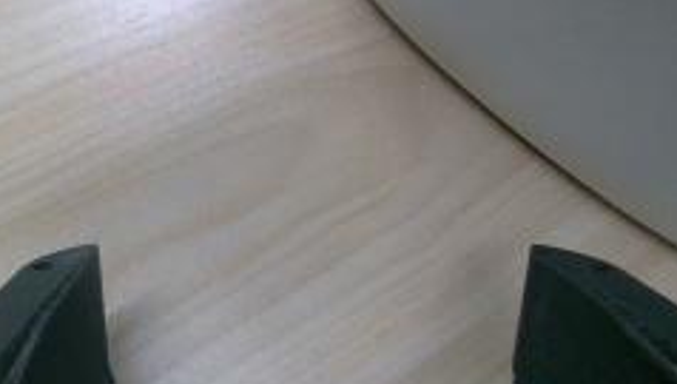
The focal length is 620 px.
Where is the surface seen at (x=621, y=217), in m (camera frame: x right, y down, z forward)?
(0.058, 0.006, 0.136)

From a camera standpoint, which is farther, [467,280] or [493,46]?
[493,46]

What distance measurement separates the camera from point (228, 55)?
149 millimetres

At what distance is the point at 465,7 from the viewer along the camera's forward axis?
0.15 meters

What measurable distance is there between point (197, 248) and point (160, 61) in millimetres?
52

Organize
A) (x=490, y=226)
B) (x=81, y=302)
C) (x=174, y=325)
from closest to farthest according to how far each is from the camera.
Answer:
(x=81, y=302)
(x=174, y=325)
(x=490, y=226)

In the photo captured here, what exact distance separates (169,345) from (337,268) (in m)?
0.04

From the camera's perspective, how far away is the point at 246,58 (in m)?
0.15

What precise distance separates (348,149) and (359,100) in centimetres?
1.5

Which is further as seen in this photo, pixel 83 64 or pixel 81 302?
pixel 83 64

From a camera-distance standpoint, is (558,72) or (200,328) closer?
(200,328)

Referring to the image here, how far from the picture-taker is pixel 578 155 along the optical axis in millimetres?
143

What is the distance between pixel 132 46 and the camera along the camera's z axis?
147 millimetres

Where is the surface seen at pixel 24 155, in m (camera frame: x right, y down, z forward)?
(-0.067, -0.008, 0.126)

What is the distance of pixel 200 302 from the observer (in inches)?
4.41

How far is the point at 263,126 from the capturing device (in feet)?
0.45

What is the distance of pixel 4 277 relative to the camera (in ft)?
0.36

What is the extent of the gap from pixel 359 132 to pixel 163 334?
6.2 centimetres

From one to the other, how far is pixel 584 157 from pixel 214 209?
81 millimetres

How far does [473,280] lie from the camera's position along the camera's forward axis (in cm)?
12.2

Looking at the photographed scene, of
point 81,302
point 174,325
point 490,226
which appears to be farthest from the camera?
point 490,226

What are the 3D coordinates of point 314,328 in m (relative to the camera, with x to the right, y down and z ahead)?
(-0.005, 0.025, 0.112)

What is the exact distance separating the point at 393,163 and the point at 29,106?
0.08 m
